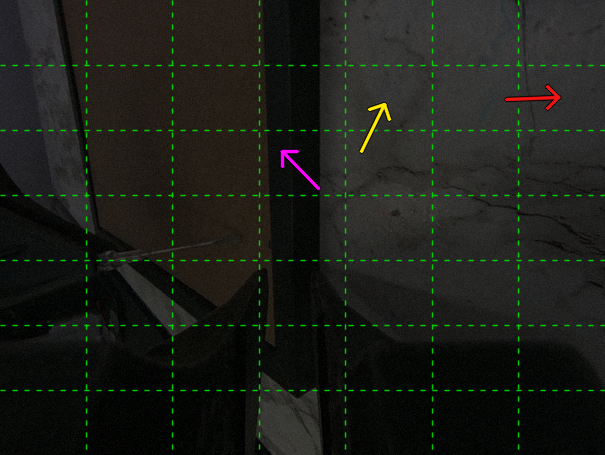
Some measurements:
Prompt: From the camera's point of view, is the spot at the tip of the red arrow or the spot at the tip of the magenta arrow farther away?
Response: The spot at the tip of the magenta arrow

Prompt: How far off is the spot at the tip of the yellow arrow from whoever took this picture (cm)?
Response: 12 cm

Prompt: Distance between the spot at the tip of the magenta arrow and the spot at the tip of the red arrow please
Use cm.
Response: 9 cm

